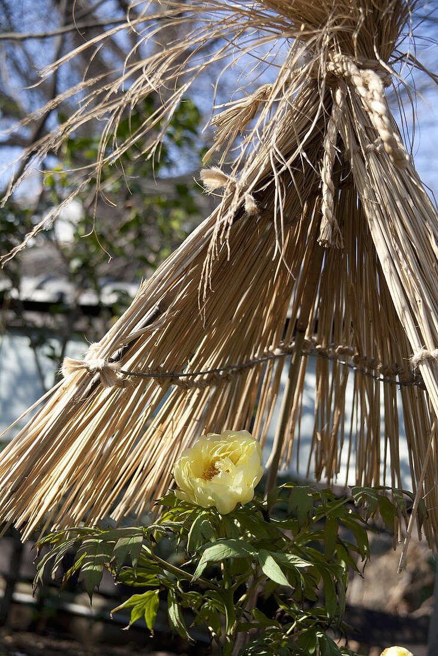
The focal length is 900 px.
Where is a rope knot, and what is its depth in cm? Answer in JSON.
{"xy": [373, 99], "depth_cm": 139.9}
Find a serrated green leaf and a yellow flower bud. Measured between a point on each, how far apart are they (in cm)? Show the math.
Serrated green leaf: at (222, 553), depth ~ 122.3 cm
Yellow flower bud: at (219, 470), depth ~ 137.5 cm
Offset in the image plane ~ 9.0 cm
Depth offset = 137.5 - 122.3 = 15.2 cm
Straight-line distance = sqrt(offset in the image plane**2 + depth offset**2) = sqrt(9.0**2 + 15.2**2) = 17.7 cm
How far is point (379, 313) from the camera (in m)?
1.72
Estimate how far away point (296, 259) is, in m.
1.74
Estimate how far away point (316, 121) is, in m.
1.51
